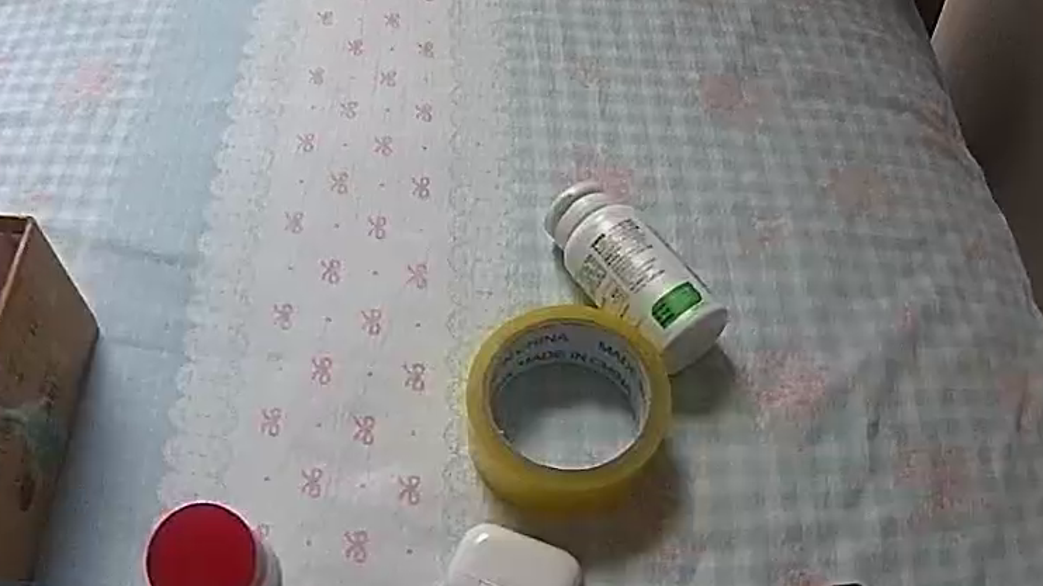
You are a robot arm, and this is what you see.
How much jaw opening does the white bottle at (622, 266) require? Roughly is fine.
5 centimeters
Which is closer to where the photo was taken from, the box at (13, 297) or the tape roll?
the box
